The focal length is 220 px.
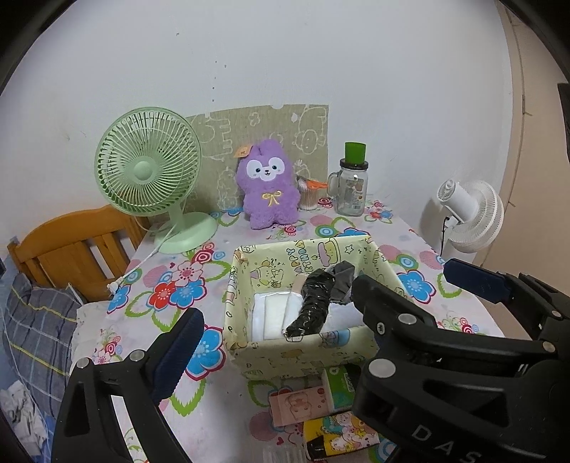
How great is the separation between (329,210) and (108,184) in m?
0.539

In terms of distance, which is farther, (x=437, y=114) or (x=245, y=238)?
(x=437, y=114)

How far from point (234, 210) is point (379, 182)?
0.480m

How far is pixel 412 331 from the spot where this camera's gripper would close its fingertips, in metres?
0.082

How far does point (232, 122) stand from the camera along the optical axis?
0.488m

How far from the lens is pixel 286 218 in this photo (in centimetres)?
52.2

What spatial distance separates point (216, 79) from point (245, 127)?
161 millimetres

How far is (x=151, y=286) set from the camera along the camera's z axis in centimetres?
37.6

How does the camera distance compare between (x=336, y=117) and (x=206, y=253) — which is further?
(x=336, y=117)

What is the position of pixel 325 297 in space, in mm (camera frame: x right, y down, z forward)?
(45, 57, 251)

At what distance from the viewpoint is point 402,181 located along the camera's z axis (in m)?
0.681

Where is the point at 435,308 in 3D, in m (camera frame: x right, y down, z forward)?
(0.252, 0.101, 0.302)

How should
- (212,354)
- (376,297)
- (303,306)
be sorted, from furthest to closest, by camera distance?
(212,354), (303,306), (376,297)

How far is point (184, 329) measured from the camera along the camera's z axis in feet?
0.295

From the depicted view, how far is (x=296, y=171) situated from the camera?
0.604m

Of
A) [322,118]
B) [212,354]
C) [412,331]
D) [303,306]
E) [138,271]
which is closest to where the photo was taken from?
[412,331]

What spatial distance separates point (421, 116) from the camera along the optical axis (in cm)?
54.2

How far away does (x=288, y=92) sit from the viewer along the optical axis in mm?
466

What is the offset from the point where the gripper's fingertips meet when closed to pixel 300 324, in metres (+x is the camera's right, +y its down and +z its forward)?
(0.014, 0.047, 0.096)

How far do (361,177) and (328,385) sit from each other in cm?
45.6

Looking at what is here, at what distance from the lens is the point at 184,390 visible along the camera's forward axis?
21.9 centimetres

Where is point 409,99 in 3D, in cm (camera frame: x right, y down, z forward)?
(39.7, -48.6, 50.5)

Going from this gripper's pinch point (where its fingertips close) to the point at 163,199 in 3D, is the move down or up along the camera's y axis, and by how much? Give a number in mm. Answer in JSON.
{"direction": "up", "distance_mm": 129}

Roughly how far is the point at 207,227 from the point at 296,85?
440mm

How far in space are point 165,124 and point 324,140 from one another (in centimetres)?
42.6

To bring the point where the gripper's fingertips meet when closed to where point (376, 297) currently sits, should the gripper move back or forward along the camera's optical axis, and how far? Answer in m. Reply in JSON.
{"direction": "back", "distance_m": 0.038}

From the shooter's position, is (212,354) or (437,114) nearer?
(212,354)
